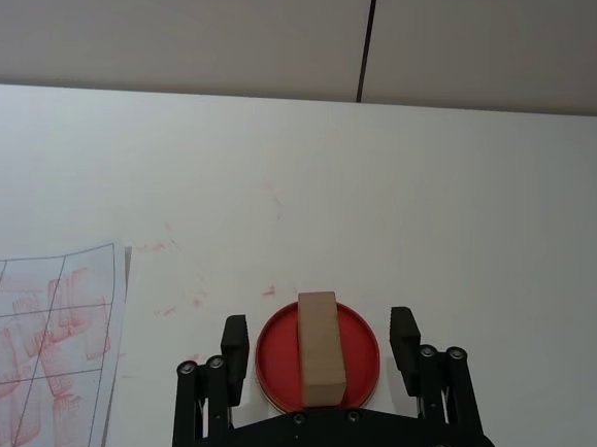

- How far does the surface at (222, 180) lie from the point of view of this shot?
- About 31.4 centimetres.
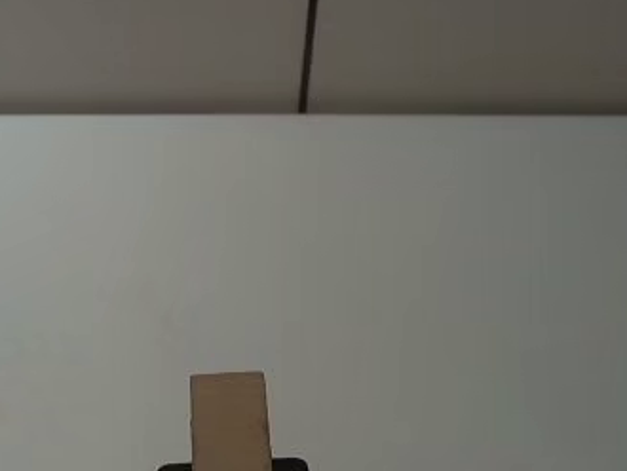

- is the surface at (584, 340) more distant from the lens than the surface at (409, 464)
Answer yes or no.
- Yes.
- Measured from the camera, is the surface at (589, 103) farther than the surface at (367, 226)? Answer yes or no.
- Yes.
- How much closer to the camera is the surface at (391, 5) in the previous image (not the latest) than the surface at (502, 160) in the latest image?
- 6.0 centimetres.
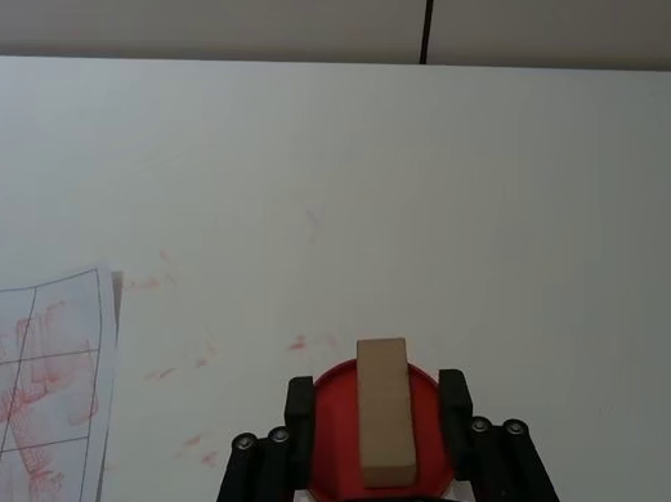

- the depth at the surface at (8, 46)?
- About 39.1 centimetres.
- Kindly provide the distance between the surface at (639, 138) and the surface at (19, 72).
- About 40.2 centimetres.
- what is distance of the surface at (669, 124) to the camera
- About 32.2 centimetres.
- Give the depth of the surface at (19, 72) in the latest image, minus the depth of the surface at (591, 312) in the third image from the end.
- 7.0 centimetres.
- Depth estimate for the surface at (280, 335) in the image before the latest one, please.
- About 32.4 centimetres.
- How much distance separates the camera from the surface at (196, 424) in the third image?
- About 22.7 centimetres.
